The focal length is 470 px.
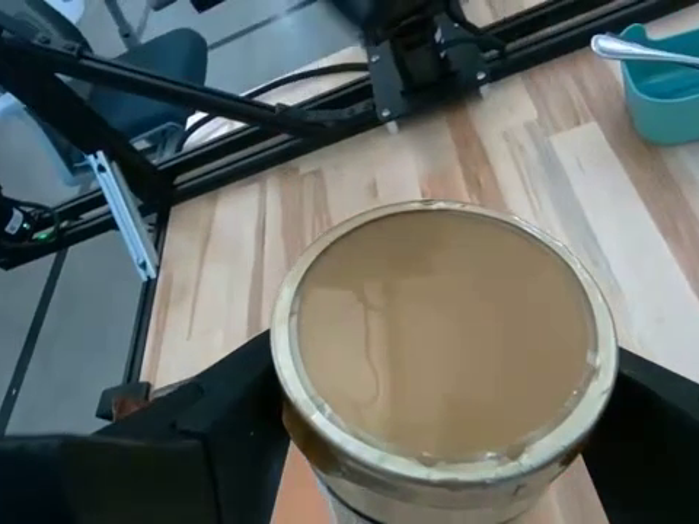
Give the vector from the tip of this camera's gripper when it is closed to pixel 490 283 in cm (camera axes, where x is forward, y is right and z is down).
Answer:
(-2.0, 0.7, -1.5)

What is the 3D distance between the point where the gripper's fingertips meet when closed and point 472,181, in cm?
36.5

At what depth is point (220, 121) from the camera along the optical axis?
67.9cm

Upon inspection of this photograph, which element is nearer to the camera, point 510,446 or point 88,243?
point 510,446

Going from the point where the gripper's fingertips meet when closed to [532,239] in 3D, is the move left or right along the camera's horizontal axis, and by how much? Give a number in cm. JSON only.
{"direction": "right", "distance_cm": 1.7}

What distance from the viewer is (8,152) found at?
3.167m

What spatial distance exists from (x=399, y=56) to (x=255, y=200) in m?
0.229

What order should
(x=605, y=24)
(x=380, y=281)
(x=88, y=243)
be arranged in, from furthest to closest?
(x=88, y=243) → (x=605, y=24) → (x=380, y=281)

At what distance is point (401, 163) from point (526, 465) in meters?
0.455

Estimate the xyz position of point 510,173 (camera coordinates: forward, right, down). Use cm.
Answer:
(43.1, 15.1, -8.2)

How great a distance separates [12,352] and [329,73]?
6.757ft

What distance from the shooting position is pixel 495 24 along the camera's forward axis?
0.527 metres

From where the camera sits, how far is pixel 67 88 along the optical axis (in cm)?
50.0

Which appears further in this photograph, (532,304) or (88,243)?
(88,243)

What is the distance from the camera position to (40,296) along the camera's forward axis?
2.194 metres

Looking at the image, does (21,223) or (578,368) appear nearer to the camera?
(578,368)

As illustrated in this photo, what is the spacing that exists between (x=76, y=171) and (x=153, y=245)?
3.907ft

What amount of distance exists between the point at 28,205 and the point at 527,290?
2.591ft

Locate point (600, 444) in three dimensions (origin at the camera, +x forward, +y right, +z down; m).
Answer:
(0.081, 0.045, 0.033)

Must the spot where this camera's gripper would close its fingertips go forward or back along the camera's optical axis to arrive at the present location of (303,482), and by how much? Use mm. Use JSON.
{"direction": "forward", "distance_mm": 257}

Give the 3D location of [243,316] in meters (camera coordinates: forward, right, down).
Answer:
(0.479, -0.104, 0.054)

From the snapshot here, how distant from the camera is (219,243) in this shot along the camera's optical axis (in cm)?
55.3

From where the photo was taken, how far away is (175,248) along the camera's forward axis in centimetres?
58.2

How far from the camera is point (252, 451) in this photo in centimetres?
7.5

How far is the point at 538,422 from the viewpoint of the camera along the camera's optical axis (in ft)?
0.223

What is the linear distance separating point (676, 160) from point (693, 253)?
0.294ft

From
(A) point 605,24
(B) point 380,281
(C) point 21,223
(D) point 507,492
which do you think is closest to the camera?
(D) point 507,492
